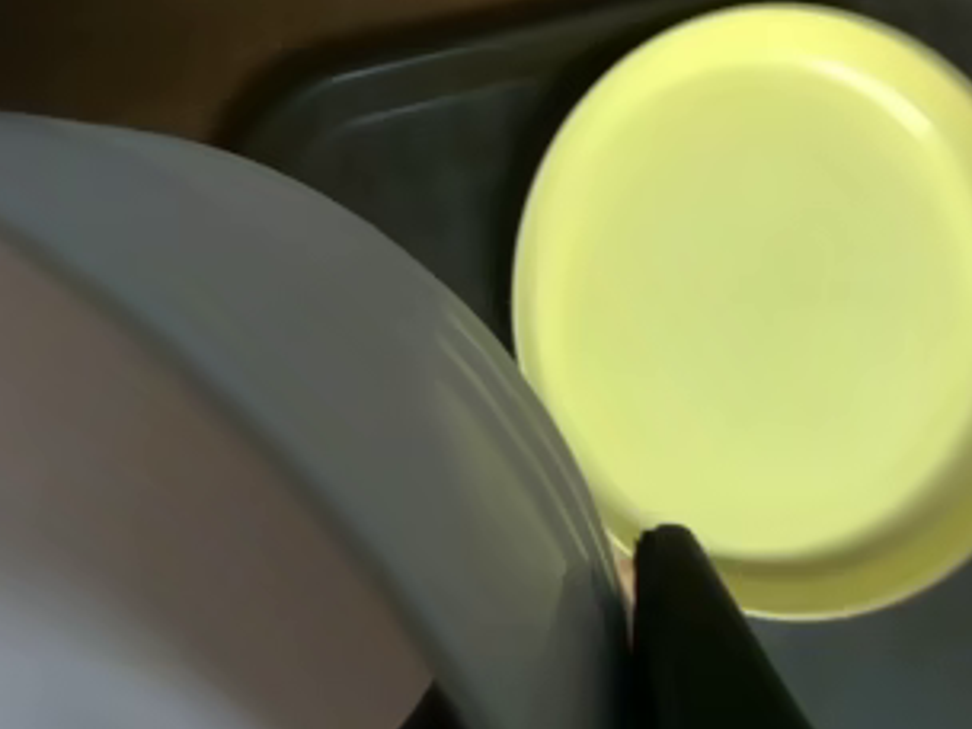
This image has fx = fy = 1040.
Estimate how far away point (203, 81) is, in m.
0.30
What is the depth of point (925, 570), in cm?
32.2
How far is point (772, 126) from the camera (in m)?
0.34
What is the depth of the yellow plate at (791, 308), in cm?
32.4
